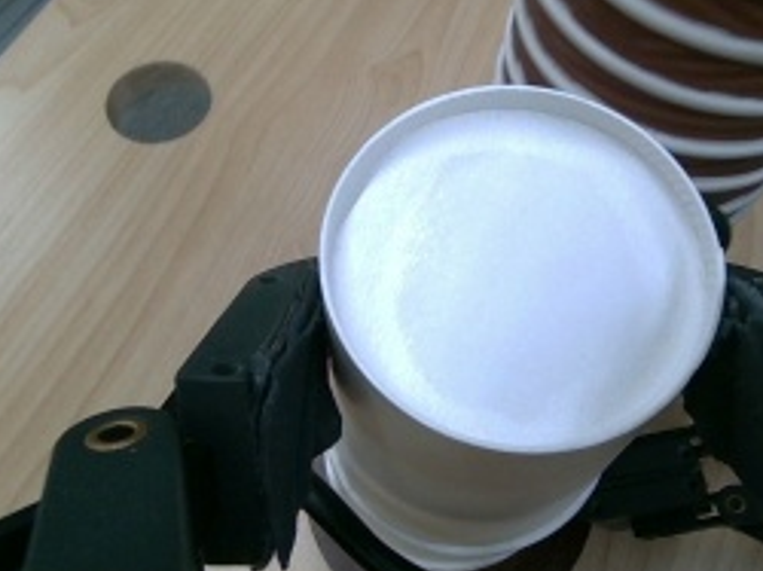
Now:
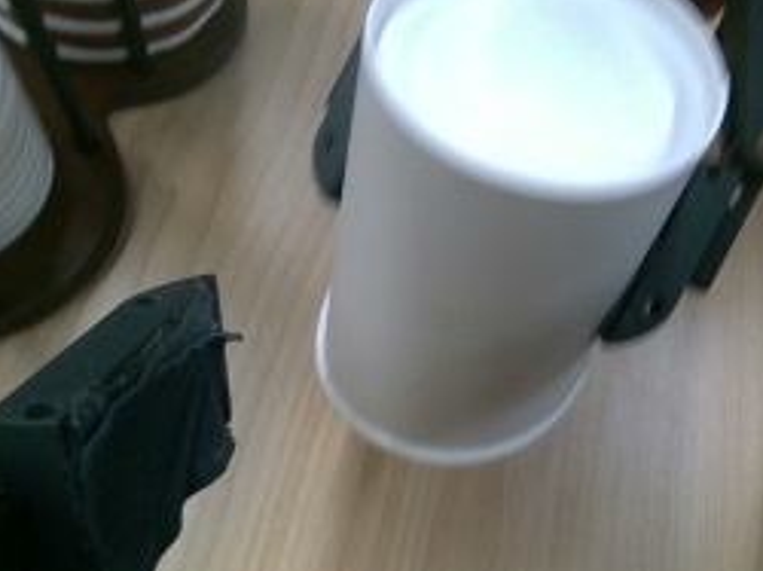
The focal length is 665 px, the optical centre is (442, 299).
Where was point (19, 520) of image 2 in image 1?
on the gripper
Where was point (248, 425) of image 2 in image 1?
out of view
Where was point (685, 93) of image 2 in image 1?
moved
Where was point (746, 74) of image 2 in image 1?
moved
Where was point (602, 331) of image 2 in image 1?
on the gripper
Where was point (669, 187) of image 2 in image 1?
moved
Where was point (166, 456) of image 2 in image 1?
on the gripper
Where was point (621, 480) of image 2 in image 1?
out of view
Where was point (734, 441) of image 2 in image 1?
out of view
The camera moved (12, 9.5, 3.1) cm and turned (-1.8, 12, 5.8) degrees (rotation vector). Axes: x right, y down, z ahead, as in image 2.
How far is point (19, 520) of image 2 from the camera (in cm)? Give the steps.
Same point in image 1: it moves with the camera, so can't triangulate
Depth by eye ≈ 6.3 cm
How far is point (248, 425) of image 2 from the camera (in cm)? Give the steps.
Same point in image 1: out of view, so can't triangulate
Depth by eye ≈ 21.5 cm
